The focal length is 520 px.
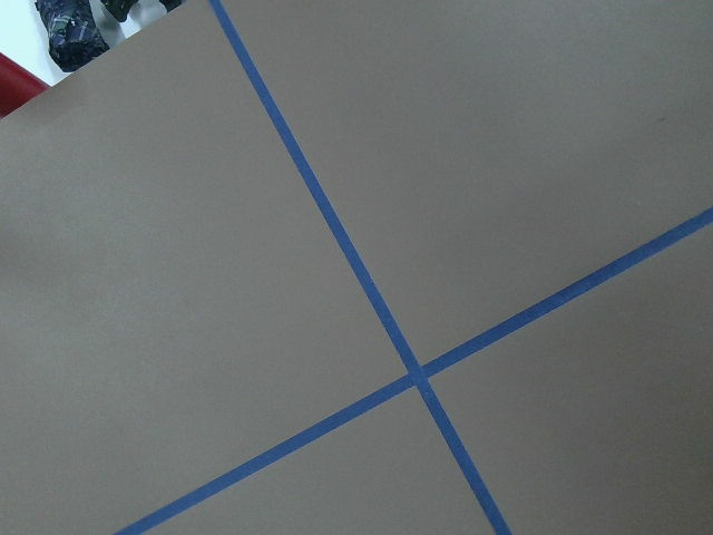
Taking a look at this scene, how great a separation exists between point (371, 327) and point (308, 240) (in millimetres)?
89

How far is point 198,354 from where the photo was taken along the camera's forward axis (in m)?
0.43

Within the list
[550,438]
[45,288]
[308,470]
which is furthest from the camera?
[45,288]

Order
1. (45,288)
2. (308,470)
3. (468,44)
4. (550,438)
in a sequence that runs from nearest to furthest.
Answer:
(550,438) < (308,470) < (468,44) < (45,288)

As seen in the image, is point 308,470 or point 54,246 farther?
point 54,246

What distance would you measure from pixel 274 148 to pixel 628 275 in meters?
0.30

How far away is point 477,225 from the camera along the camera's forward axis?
406 millimetres

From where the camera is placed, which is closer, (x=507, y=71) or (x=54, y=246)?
(x=507, y=71)

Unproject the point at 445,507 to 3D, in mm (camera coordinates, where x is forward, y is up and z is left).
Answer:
(380, -174, -65)

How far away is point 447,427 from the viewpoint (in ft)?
1.27

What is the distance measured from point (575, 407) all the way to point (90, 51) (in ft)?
1.98

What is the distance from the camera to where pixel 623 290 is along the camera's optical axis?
38.2 centimetres

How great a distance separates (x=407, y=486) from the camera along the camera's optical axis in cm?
38.6

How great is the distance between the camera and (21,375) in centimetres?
45.2

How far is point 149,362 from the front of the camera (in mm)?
434

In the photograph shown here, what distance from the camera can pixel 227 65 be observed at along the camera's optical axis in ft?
1.52

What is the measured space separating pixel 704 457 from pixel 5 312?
1.887ft

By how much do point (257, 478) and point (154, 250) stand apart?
0.21m

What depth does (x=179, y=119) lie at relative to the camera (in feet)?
1.52

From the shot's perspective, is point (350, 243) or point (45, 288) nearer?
point (350, 243)

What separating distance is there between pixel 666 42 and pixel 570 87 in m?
0.08

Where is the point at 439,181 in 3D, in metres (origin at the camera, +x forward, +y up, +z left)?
(0.416, 0.072, -0.066)

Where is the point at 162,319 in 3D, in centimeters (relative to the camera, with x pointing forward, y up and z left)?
(43.8, -4.1, 16.5)
